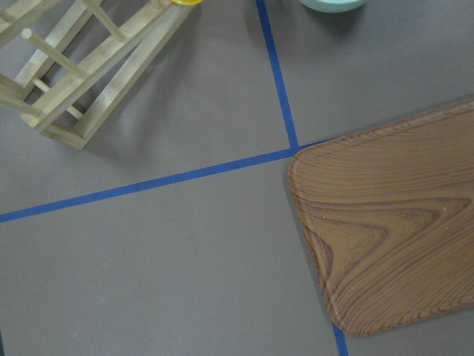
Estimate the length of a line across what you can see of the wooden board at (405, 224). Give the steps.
True span ≈ 21.4 cm
Edges: (377, 128), (433, 317)
Span in the image = √((433 − 377)² + (317 − 128)²) = 197 px
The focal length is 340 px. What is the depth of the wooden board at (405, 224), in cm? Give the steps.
Distance = focal length × true span / span in the image = 340 × 21.4 / 197 = 36.9 cm
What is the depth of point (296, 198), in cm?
39.3
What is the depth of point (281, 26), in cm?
42.1
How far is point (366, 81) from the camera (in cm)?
40.7
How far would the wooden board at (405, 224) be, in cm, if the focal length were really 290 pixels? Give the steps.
Distance = focal length × true span / span in the image = 290 × 21.4 / 197 = 31.5 cm
